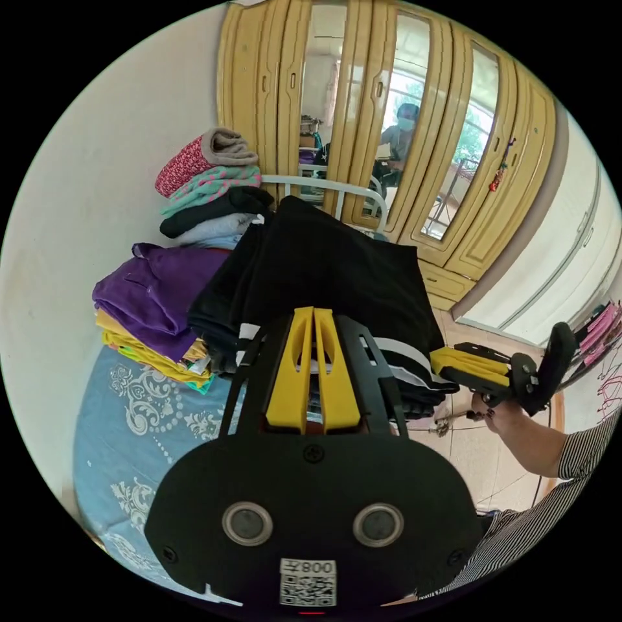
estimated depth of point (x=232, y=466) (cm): 4
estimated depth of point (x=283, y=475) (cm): 4
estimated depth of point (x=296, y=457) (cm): 5
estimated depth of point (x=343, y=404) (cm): 7
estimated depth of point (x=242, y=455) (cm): 4
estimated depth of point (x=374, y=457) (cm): 5
